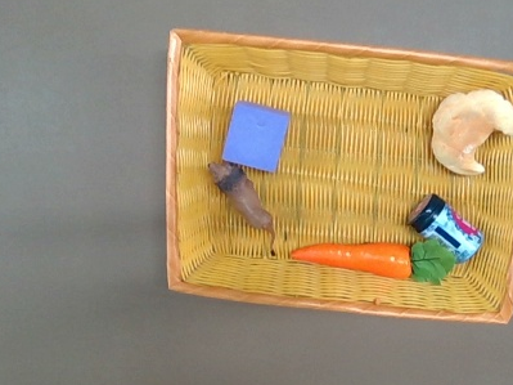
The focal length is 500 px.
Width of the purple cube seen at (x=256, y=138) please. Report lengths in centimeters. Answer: I'd say 5.8 cm.
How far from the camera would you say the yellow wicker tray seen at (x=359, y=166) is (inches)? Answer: I'd estimate 23.4 in.
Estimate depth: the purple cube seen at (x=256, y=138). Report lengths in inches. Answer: 20.8 in, roughly.
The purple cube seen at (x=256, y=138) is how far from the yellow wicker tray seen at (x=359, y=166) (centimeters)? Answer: 13.3 cm or so.
